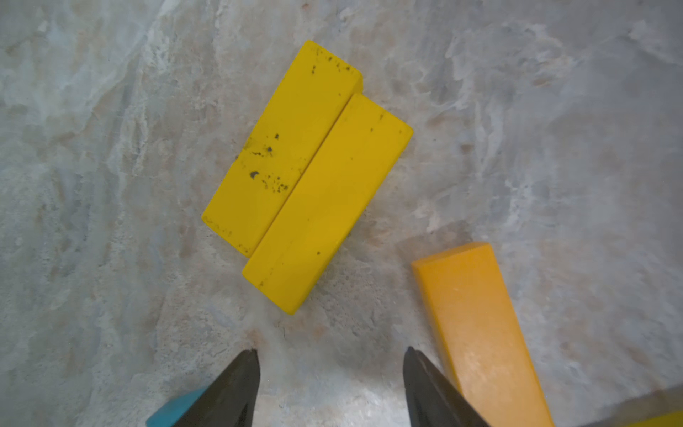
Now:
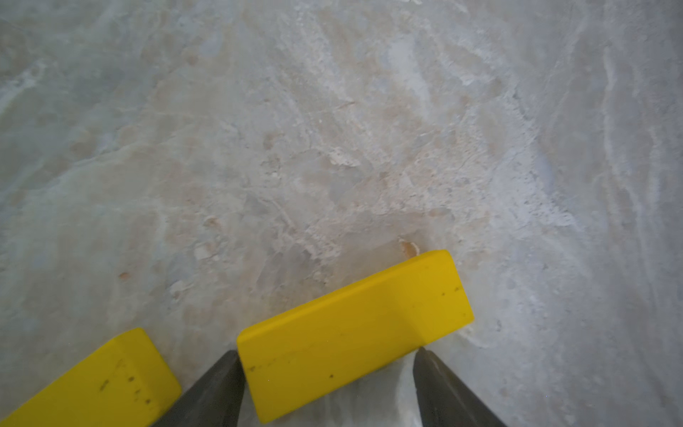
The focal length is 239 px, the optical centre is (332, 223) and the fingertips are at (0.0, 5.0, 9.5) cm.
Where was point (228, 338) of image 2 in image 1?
[387, 54]
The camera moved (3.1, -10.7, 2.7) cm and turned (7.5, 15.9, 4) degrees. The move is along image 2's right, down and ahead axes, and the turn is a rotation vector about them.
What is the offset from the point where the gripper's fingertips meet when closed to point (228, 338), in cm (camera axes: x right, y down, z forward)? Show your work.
Same point in image 1: (387, 54)
Lens distortion: small
With the camera's turn undone = (387, 54) rotated by (-7.5, -15.9, -4) degrees = (308, 99)
Disparity in y = 99 − 338 = -239 px
Pixels from centre = 99 − 223 = -124 px
Depth = (focal length × move down − pixels from centre × move ahead) / disparity = (239 × (-10.7) − (-124) × 2.7) / (-239) = (-2557.3 − (-334.8)) / (-239) = -2222.5 / (-239) = 9.3 cm
Right of the camera ≈ -4.0 cm
Down from the camera ≈ 4.2 cm
Offset = (right, down, depth) − fingertips = (-4.0, 4.2, 9.3) − (0.0, 5.0, 9.5) = (-4.0, -0.8, -0.2) cm
Between the fingers? maybe
